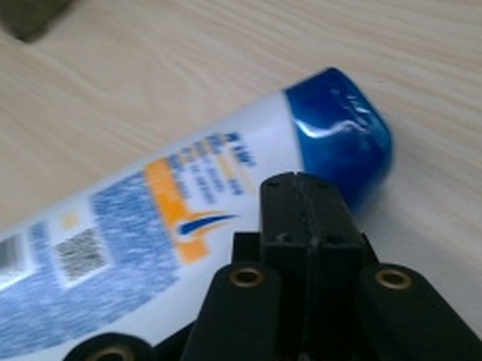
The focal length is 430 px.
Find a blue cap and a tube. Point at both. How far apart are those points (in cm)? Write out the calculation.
Blue cap: at (346, 143), depth ≈ 12.8 cm
Tube: at (103, 267), depth ≈ 11.9 cm
Gap in the image plane ≈ 7.8 cm
Depth gap = 12.8 - 11.9 = 0.9 cm
Straight-line distance = √(gap in the image plane² + depth gap²) = √(7.8² + 0.9²) = 7.9 cm
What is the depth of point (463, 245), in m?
0.138
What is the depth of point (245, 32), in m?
0.200
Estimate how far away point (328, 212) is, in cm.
8.6
